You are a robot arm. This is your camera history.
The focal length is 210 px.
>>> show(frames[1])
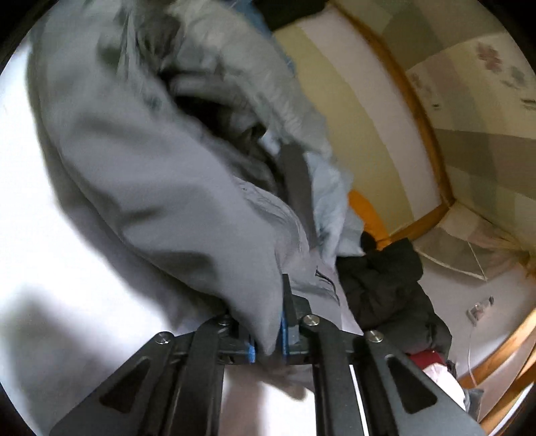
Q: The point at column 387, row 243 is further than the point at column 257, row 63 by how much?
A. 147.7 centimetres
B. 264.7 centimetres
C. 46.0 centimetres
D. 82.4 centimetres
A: C. 46.0 centimetres
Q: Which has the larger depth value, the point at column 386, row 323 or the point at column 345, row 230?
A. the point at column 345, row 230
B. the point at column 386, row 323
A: A. the point at column 345, row 230
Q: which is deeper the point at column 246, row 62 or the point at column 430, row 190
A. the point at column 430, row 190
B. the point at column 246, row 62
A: A. the point at column 430, row 190
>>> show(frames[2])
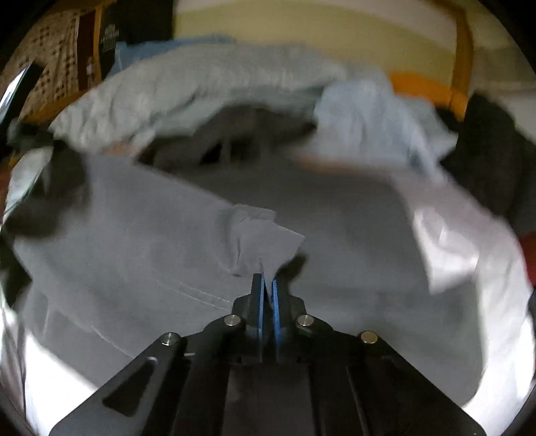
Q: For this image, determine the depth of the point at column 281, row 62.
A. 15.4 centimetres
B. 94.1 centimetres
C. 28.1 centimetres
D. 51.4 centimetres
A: D. 51.4 centimetres
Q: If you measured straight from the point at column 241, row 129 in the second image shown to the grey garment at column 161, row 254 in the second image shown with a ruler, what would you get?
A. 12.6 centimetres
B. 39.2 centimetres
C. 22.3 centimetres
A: C. 22.3 centimetres
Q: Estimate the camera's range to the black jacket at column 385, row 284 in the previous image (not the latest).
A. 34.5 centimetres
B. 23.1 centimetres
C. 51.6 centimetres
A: C. 51.6 centimetres
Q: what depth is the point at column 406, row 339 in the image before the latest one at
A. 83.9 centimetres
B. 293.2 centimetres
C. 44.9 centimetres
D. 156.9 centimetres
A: C. 44.9 centimetres
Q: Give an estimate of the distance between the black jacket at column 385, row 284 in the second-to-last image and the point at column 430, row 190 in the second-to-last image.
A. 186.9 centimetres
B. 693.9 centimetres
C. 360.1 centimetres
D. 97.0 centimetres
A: D. 97.0 centimetres
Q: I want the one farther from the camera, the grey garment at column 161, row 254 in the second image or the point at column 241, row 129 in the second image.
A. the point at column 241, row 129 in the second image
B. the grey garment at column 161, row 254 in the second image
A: A. the point at column 241, row 129 in the second image
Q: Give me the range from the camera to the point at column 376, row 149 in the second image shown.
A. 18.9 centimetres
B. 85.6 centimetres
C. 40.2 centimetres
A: C. 40.2 centimetres
